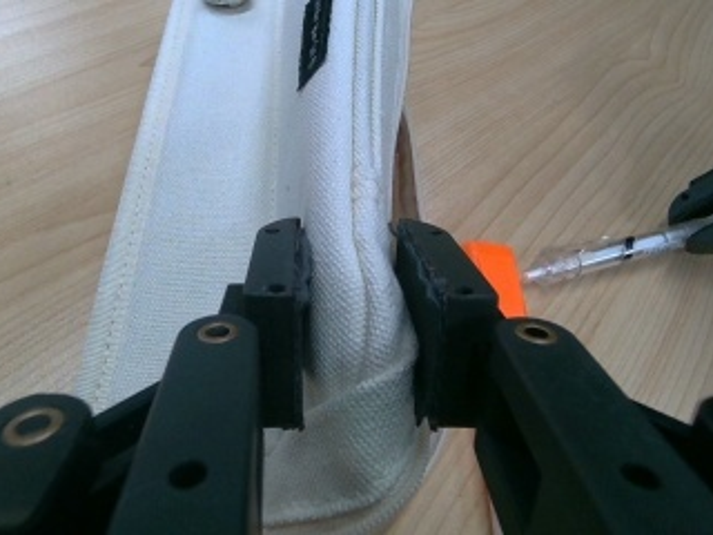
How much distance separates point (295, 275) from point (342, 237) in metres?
0.017

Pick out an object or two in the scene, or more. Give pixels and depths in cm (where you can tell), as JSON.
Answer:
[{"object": "fabric", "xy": [353, 324], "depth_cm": 9.3}, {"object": "pen", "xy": [616, 253], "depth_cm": 23.7}, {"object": "highlighter", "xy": [497, 273]}]

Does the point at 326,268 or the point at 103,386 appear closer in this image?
the point at 326,268

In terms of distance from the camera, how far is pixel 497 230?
23.2 centimetres

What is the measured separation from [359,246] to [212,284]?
0.090 m

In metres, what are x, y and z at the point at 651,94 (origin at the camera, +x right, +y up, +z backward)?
(0.193, 0.114, -0.332)

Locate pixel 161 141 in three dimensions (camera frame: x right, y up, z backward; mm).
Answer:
(-82, 53, -196)

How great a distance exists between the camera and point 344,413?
0.093m

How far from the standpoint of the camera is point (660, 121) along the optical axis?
0.318m

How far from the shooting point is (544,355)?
71 mm

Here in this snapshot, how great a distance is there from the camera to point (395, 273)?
10.6 cm

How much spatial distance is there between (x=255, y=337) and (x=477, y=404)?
1.60 inches

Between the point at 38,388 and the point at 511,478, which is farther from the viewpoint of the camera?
the point at 38,388

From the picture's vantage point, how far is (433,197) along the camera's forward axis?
0.758 ft

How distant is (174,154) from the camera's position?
194 millimetres

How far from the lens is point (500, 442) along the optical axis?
0.076 meters

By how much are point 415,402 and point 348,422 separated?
0.54 inches
